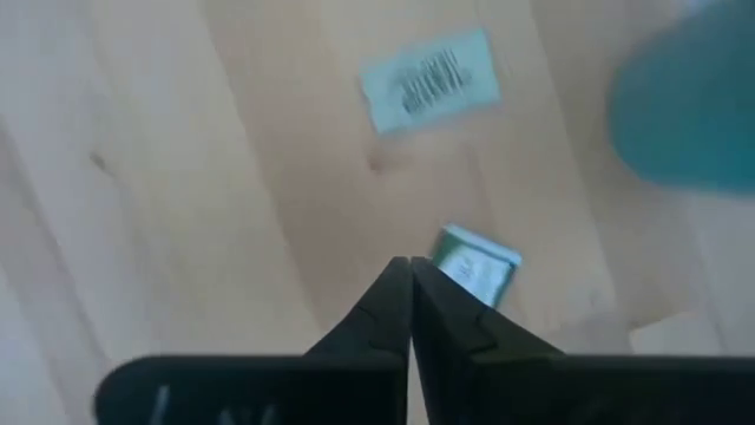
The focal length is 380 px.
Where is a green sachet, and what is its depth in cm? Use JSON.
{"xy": [474, 266], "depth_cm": 17.9}
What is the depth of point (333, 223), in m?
0.175
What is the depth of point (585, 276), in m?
0.183
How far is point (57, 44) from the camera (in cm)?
16.3
